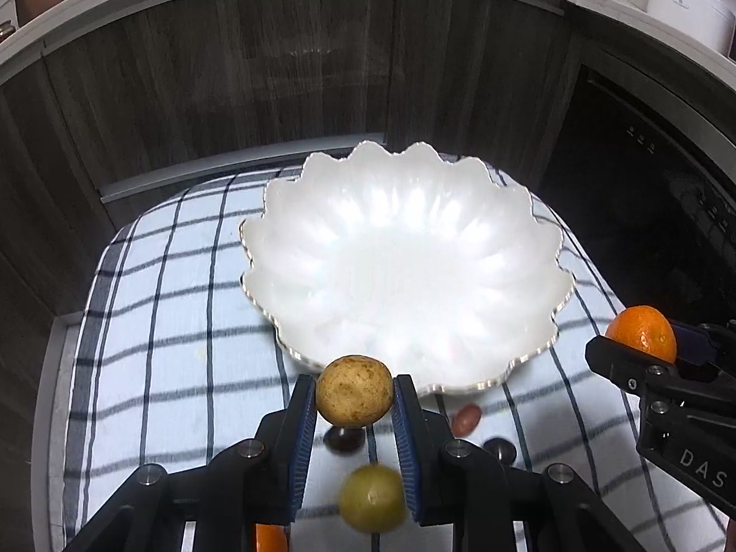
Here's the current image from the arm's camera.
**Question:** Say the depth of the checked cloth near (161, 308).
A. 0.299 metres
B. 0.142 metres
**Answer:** A

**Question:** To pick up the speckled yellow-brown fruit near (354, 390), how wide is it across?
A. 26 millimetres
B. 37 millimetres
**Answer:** A

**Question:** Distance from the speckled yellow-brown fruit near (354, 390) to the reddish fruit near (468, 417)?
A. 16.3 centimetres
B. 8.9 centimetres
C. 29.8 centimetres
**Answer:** A

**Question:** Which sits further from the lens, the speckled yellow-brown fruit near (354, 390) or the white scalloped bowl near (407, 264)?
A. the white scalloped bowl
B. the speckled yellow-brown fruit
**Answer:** A

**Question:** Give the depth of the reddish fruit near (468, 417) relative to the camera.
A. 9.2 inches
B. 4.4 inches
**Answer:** A

